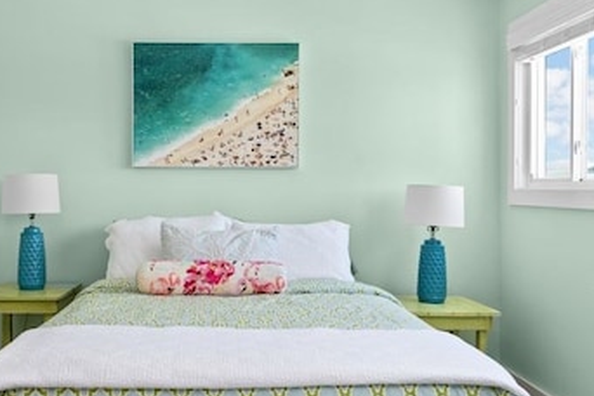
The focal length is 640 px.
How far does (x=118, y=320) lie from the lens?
2.42m

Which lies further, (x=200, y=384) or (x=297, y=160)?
(x=297, y=160)

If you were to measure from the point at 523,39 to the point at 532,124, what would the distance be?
1.58ft

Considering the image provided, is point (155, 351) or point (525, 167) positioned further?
point (525, 167)

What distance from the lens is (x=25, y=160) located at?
3.77 metres

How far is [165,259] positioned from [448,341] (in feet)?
5.39

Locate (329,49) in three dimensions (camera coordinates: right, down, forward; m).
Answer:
(0.19, -0.91, 3.98)

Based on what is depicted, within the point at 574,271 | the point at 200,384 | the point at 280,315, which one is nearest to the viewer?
the point at 200,384

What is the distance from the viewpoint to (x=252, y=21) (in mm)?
3910

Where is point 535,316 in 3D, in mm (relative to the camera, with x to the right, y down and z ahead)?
(1272, 643, 3665)

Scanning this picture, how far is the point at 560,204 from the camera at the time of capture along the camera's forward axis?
133 inches

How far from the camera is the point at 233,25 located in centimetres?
389

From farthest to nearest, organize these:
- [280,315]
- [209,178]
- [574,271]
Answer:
[209,178] > [574,271] > [280,315]

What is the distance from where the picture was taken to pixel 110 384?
1.79 meters

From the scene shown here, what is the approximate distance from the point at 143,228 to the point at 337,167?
1.25 meters

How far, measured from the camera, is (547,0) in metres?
3.49

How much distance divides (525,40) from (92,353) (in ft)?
9.64

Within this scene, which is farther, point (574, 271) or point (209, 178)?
point (209, 178)

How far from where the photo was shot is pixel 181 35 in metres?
3.85

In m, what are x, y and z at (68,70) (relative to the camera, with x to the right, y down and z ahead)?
(-1.41, -0.79, 3.79)

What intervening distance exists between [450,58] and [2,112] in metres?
2.79

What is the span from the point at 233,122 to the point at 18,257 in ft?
5.02

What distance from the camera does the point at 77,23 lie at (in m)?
3.78
